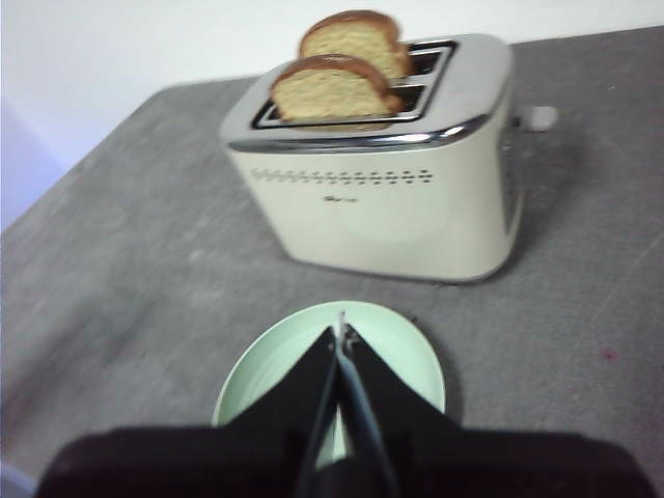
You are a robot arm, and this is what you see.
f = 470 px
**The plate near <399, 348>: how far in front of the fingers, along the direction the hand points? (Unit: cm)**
24.0

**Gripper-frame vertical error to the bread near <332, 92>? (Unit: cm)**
5.3 up

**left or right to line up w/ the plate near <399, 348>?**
right

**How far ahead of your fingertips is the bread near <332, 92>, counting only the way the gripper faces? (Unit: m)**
0.272

